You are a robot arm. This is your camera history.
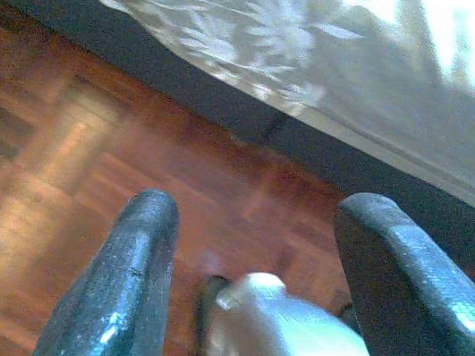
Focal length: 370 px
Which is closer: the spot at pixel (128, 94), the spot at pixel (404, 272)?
the spot at pixel (404, 272)
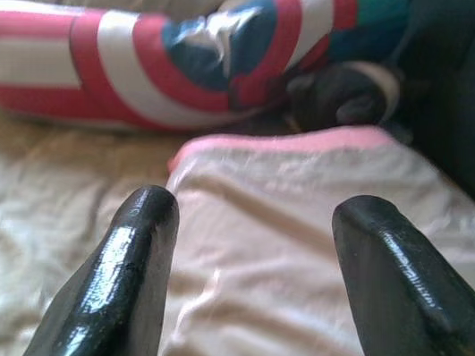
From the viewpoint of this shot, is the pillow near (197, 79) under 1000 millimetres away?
yes
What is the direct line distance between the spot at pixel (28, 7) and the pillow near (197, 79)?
342 millimetres
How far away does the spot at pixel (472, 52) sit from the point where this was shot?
672 millimetres
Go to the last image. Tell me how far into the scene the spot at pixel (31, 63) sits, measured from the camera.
613 millimetres
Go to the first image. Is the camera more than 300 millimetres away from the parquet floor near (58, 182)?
yes
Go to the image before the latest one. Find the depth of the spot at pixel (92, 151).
661 millimetres
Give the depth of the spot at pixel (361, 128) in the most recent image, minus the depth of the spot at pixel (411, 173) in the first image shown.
135 millimetres
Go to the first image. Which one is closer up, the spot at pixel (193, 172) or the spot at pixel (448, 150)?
the spot at pixel (448, 150)
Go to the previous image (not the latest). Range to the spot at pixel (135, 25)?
460 millimetres
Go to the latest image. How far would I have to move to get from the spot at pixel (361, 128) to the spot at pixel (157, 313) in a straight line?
571 millimetres
